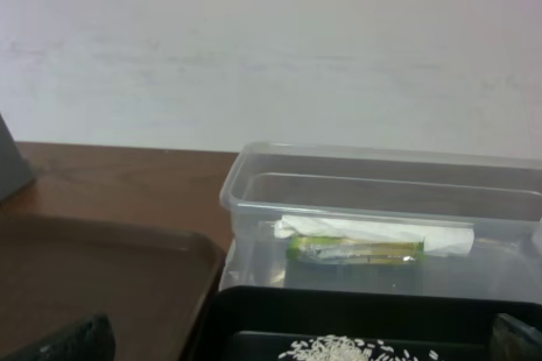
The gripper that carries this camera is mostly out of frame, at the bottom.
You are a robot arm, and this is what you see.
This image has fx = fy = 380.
Is the tub near (415, 233) beyond where the jaws end up after a 10 cm advance along their pointing direction? Answer: yes
how far ahead of the gripper tips is the black tray near (230, 338) along its axis Answer: Looks like 15.6 cm.
lateral delta fingertips to the black tray near (230, 338) Answer: Looks like 5.2 cm left.
Horizontal alignment with the tub near (415, 233) requires moving which way, left or right? Answer: Right, no doubt.
